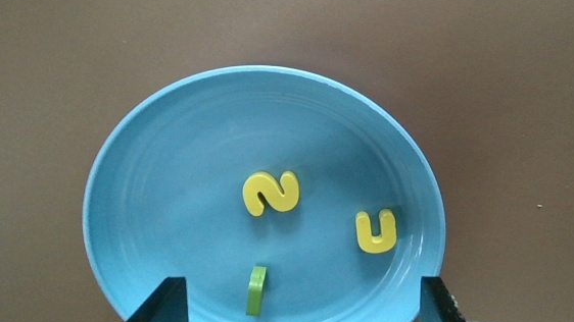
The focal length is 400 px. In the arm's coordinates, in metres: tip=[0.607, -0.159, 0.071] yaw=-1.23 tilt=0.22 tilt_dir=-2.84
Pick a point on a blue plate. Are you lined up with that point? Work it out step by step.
Blue plate: at (166, 213)
Going straight down, the gripper lands at: (312, 205)
Offset right in the picture ~ -0.084 m
Offset up in the picture ~ -0.002 m
Picture right, in the arm's axes = (cos(yaw), sin(yaw)) = (cos(-1.23), sin(-1.23)) = (0.334, -0.942)
Picture up, in the arm's axes = (-sin(yaw), cos(yaw)) = (0.942, 0.334)
Move = offset right * picture right + offset up * picture up = -0.084 * (0.334, -0.942) + (-0.002) * (0.942, 0.334) = (-0.030, 0.078) m
Goal = tip + move = (0.607, -0.159) + (-0.030, 0.078) = (0.577, -0.081) m
Length of the move = sqrt((-0.030)**2 + 0.078**2) = 0.084 m
Lined up (within 0.02 m)? 0.084 >= 0.02, so no
